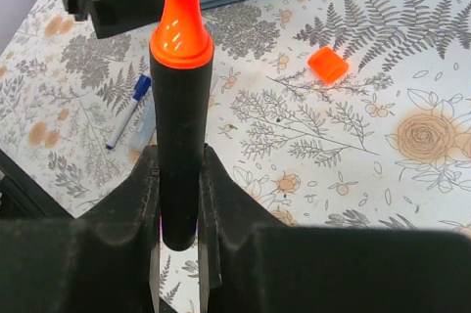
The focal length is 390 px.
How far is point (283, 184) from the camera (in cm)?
35.2
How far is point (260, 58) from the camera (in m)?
0.42
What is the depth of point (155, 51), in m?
0.10
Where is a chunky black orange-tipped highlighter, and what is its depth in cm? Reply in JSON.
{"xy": [182, 48], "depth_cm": 9.2}
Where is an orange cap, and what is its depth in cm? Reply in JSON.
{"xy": [326, 63], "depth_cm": 36.8}
